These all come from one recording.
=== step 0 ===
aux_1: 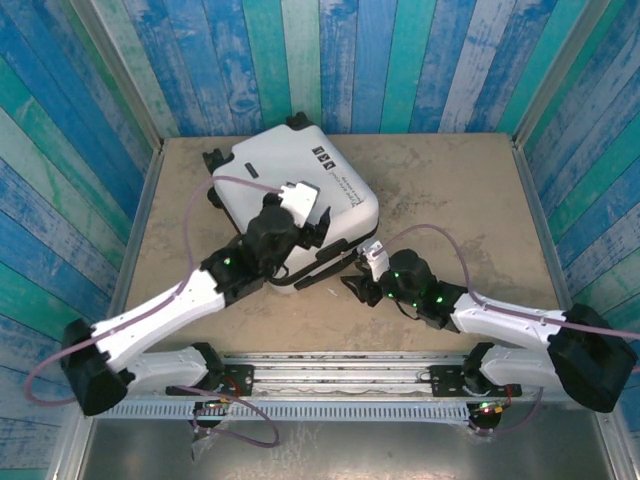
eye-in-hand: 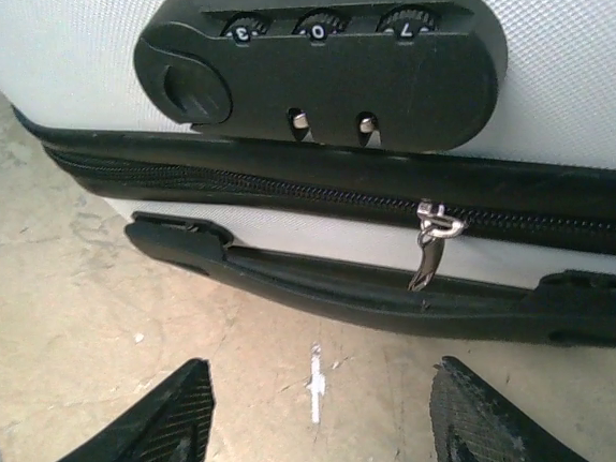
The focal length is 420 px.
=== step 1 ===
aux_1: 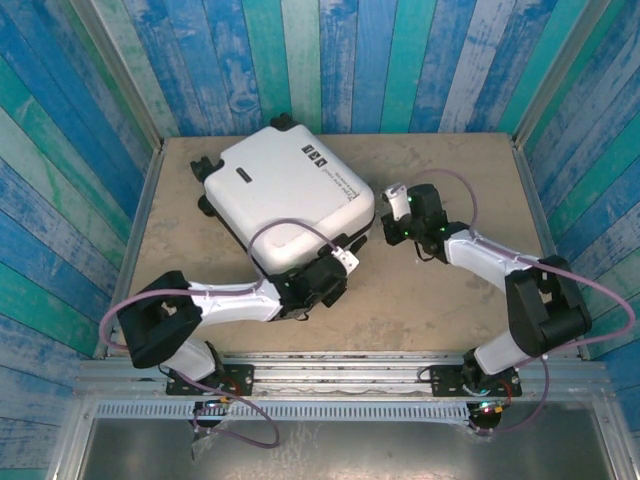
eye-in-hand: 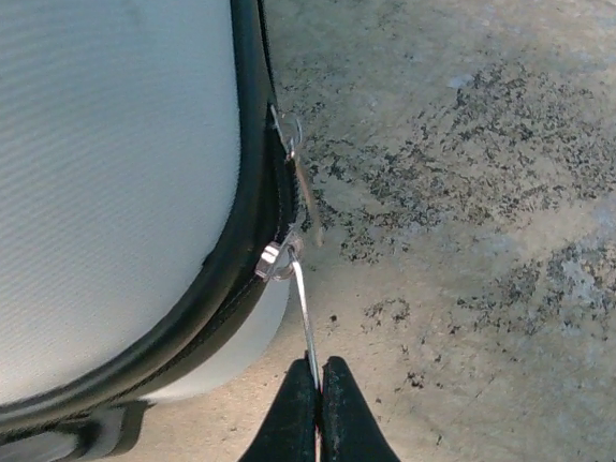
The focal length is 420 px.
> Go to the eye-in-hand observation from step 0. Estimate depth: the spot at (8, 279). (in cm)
The camera is 29.8 cm from the spot at (8, 279).
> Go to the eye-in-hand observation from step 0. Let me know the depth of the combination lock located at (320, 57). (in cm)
8.2 cm.
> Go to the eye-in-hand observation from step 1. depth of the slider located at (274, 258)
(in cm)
Roughly 9.2 cm from the viewpoint.
